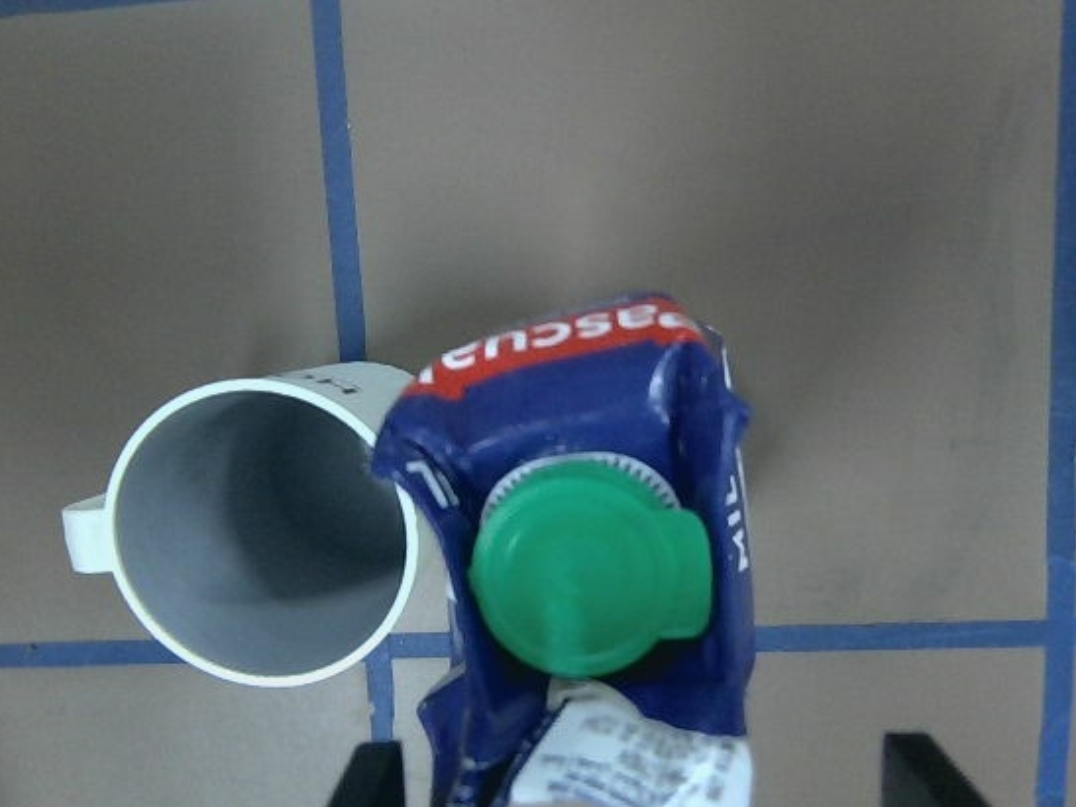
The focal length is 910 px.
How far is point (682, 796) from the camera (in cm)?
12.4
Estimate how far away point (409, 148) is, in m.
0.306
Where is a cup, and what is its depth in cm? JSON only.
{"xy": [246, 533], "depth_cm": 29.8}
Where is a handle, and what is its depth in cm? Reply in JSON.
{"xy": [89, 537], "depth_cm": 24.8}
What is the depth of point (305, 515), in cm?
33.0
